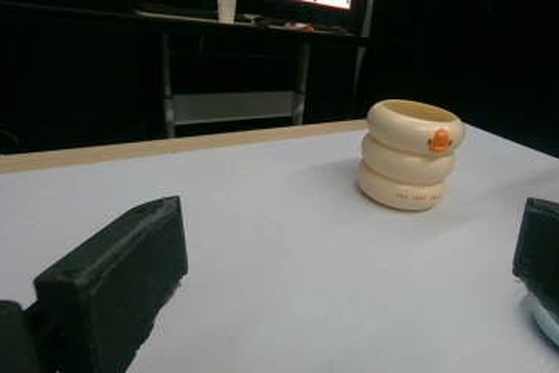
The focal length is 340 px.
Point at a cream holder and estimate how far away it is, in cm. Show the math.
Pixel: (410, 154)
Opposite edges: (362, 144), (452, 167)
Size in the image = sqrt((452 - 362)^2 + (167 - 144)^2) = 93 px
Real size: about 9.6 cm
Distance from the camera = focal length * real size / size in the image = 340 * 9.6 / 93 = 35.1 cm
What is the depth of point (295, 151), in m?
0.47
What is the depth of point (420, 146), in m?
0.32
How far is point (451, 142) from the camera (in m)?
0.32
